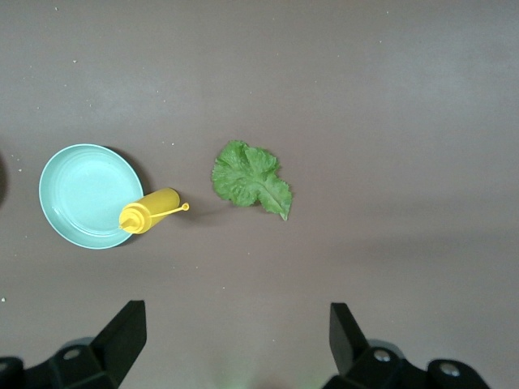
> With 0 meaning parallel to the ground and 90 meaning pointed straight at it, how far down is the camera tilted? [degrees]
79
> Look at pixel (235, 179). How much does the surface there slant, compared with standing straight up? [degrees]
84
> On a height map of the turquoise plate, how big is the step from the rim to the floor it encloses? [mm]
19
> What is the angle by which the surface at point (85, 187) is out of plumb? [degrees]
89
